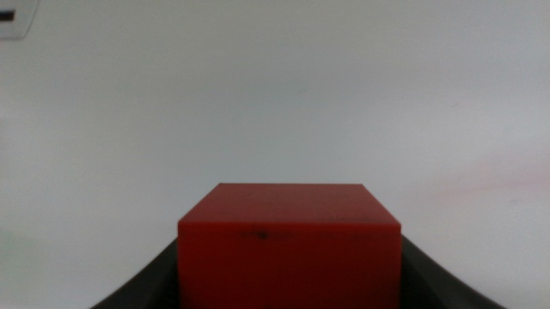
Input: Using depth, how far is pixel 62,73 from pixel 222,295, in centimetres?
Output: 29.2 cm
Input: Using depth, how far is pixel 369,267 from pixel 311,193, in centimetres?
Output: 5.7 cm
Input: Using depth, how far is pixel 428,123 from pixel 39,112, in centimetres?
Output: 29.8 cm
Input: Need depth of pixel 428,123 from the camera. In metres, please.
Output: 0.258 m
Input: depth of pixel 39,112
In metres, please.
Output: 0.316 m
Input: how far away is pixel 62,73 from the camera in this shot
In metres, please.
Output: 0.317 m
